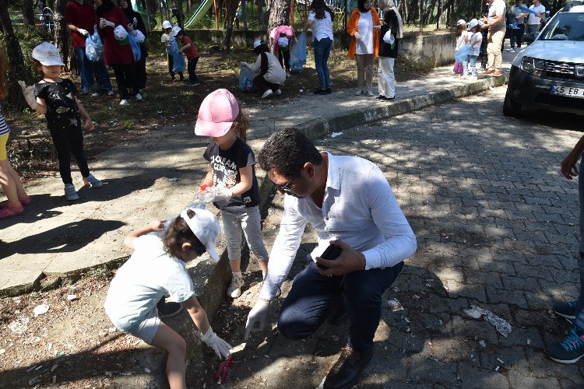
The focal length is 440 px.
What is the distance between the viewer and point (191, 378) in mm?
2516

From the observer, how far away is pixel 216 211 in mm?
3881

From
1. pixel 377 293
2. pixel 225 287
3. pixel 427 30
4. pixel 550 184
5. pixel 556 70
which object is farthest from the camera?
pixel 427 30

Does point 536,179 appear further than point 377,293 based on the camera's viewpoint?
Yes

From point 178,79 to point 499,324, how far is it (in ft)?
26.6

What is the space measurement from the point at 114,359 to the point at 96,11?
6.72m

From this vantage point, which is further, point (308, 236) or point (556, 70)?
point (556, 70)

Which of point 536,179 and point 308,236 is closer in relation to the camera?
point 308,236

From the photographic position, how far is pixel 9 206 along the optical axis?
12.6 ft

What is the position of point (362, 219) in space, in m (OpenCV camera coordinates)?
(0.38, 0.13, 2.39)

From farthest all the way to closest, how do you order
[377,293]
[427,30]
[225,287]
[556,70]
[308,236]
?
1. [427,30]
2. [556,70]
3. [308,236]
4. [225,287]
5. [377,293]

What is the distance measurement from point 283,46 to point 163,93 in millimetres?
2672

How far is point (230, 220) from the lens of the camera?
123 inches

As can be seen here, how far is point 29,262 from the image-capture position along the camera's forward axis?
3.12m

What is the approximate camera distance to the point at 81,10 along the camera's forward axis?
24.6 feet

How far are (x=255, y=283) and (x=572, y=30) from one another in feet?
23.4

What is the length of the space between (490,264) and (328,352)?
1.56 m

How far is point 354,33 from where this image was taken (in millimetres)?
7902

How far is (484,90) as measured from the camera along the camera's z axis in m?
9.92

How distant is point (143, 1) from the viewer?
19469mm

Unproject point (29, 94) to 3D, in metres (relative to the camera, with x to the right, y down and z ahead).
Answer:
(-2.17, -0.83, 3.67)

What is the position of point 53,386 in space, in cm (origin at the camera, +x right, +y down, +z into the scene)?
(-117, 94, 217)

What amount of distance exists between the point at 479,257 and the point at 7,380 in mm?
3246
